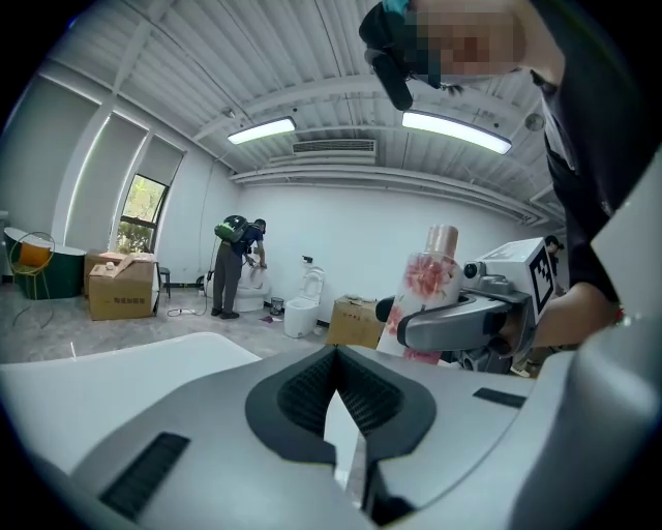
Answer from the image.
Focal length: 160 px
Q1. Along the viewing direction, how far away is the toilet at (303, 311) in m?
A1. 1.96

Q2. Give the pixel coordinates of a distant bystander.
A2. (231, 264)

